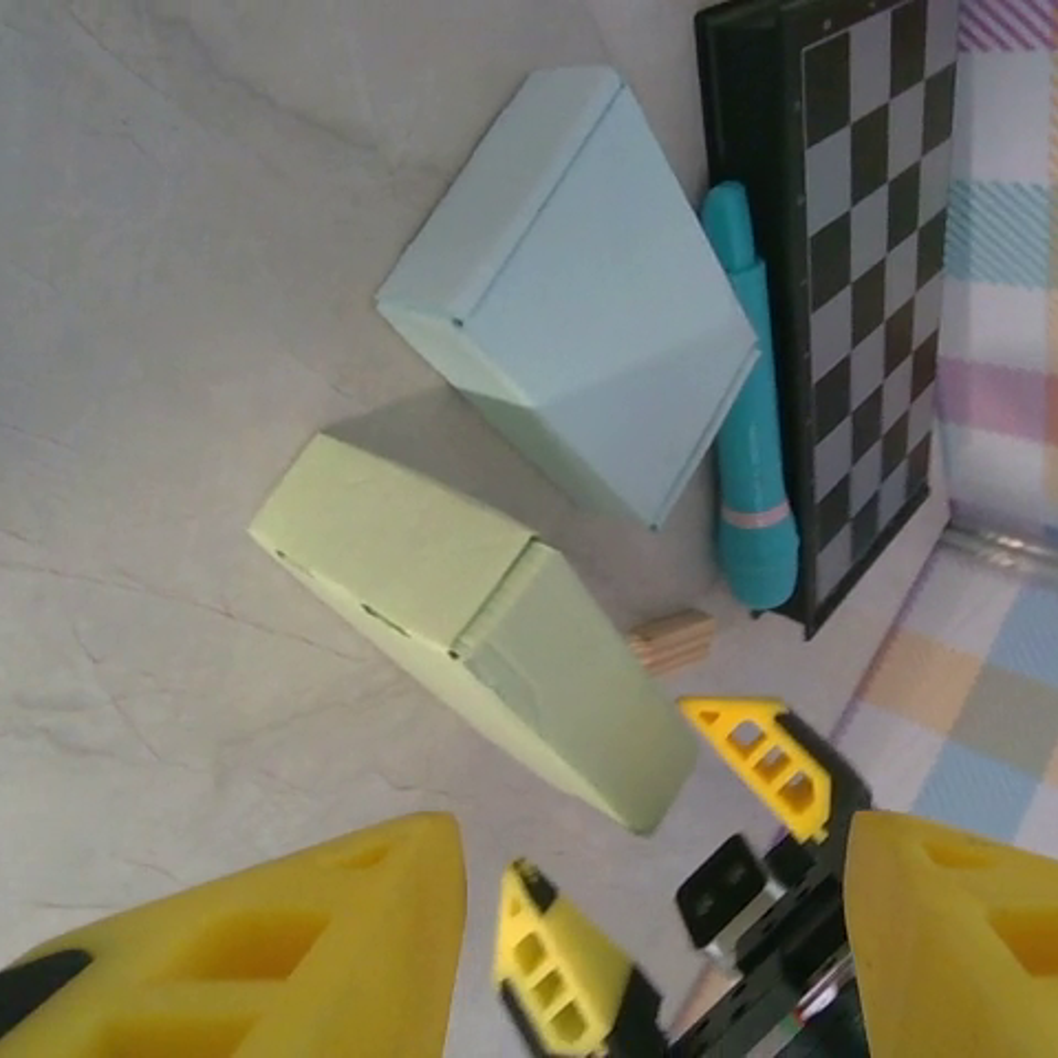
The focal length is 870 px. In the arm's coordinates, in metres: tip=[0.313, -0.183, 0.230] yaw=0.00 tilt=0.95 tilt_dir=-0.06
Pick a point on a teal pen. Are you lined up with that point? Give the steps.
Teal pen: at (748, 400)
Going straight down, the gripper lands: left of the picture
Error right in the picture ≈ 0.309 m
Error up in the picture ≈ -0.075 m
Picture right, in the arm's axes = (cos(yaw), sin(yaw)) = (cos(0.00), sin(0.00)) = (1.000, 0.000)
Picture up, in the arm's axes = (-sin(yaw), cos(yaw)) = (0.000, 1.000)
Move = error right × picture right + error up × picture up = 0.309 × (1.000, 0.000) + (-0.075) × (0.000, 1.000) = (0.309, -0.075) m
New position = tip + move = (0.313, -0.183) + (0.309, -0.075) = (0.622, -0.258) m
Length of the move = √(0.309² + (-0.075)²) = 0.318 m
Lined up (within 0.02 m)? 0.318 ≥ 0.02, so no
